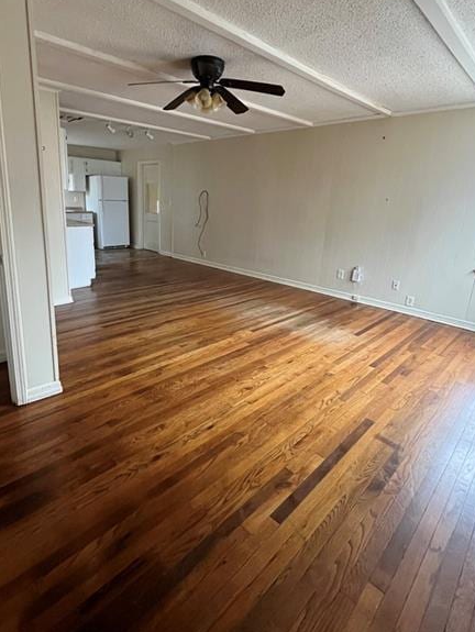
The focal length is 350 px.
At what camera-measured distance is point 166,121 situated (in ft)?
15.8

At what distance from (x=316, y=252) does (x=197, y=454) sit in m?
4.03

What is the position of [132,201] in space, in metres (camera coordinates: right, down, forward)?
(-2.63, -2.86, 8.20)

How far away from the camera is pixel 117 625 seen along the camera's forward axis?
1215mm

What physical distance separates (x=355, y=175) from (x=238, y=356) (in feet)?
10.4

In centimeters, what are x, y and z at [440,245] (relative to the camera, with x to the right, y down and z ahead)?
(236, -85, 424)

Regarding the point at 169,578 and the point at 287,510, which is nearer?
the point at 169,578

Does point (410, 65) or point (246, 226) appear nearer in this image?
point (410, 65)

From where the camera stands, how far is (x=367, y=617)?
1352 millimetres

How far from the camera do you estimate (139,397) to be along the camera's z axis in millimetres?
2438

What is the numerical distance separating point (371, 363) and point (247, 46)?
2711mm

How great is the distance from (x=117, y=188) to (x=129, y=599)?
8.03m

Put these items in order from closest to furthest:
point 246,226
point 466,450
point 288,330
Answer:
point 466,450 → point 288,330 → point 246,226

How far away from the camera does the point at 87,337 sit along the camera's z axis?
3292 millimetres

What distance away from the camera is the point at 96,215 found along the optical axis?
780 cm

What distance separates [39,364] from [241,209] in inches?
185

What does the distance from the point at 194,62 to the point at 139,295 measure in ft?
9.78

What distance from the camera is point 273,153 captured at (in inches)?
215

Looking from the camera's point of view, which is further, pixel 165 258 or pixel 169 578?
pixel 165 258

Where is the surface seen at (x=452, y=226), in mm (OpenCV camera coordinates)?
(2434, -1042, 4108)

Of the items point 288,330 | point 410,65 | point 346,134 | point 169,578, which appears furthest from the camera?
point 346,134

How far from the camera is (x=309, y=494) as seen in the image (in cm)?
183

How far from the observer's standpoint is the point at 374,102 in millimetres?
3778
